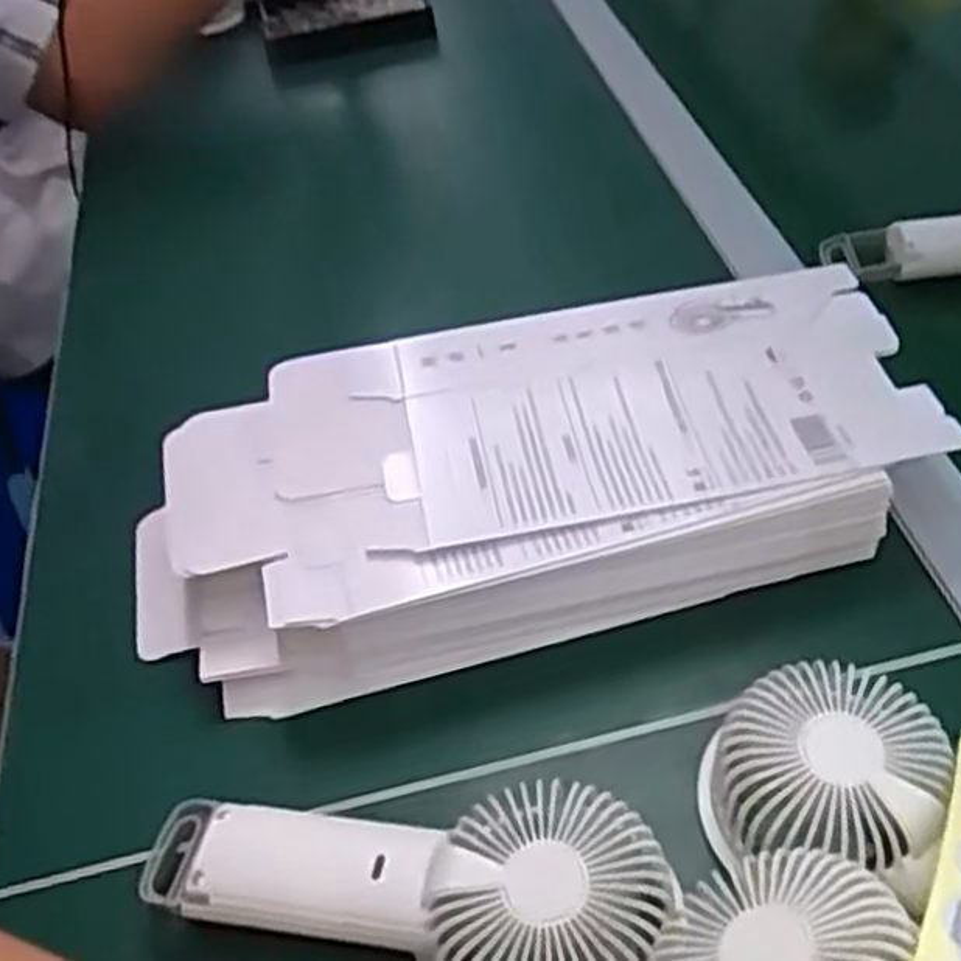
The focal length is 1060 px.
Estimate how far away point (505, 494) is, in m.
0.46
